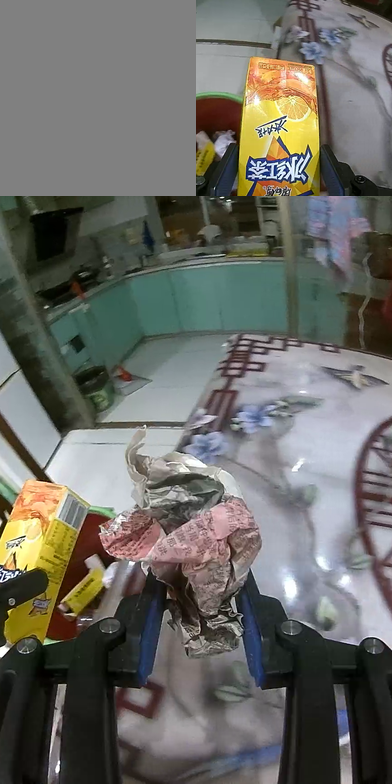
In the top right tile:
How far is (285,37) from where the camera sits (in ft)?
1.24

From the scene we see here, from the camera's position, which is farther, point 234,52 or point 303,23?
point 234,52

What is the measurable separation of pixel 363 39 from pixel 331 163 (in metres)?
0.44

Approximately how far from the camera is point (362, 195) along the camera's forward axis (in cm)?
6.6

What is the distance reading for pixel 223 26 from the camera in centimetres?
143.7

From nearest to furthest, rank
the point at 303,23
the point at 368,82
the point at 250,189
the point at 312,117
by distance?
the point at 250,189, the point at 312,117, the point at 368,82, the point at 303,23

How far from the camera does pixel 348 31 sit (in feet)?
1.45

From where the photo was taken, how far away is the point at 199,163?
0.32 metres

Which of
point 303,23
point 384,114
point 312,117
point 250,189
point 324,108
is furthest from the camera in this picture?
point 303,23

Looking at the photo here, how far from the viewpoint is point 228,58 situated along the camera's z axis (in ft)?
4.04

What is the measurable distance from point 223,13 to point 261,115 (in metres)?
1.84

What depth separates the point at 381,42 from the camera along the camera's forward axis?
0.47 meters

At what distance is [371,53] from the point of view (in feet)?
1.35

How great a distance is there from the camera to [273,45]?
47.81 inches

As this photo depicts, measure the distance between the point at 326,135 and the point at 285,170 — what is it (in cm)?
15.4

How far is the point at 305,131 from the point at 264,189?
0.05 meters

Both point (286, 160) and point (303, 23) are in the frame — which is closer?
point (286, 160)

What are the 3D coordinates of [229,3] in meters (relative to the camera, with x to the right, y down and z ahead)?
(-0.749, -1.145, 1.701)

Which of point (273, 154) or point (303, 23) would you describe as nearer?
point (273, 154)

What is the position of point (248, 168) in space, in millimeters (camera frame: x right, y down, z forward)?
(-28, 44, 98)

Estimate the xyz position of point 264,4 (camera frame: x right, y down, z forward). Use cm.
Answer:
(-33.2, -112.3, 181.3)

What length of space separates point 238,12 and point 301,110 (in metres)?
1.86

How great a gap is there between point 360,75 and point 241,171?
1.050ft
